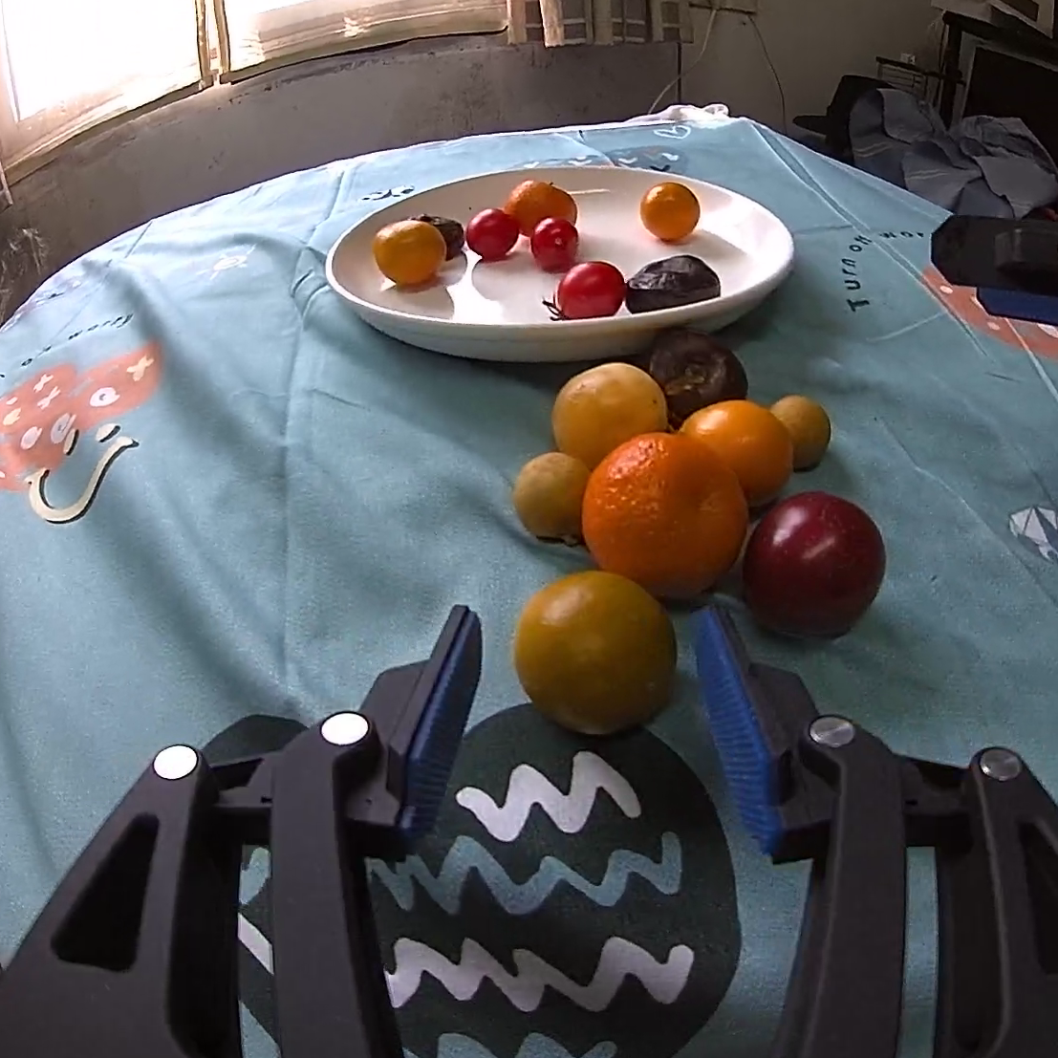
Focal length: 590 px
> Working up from the photo's lower edge, would the yellow fruit near (593, 645) be met sooner than the dark brown fruit near (668, 283)?
A) yes
B) no
A
> Turning the photo upside down by spinning it 180 degrees, on which side would the white plate near (753, 248) appear, left or right?
A) right
B) left
B
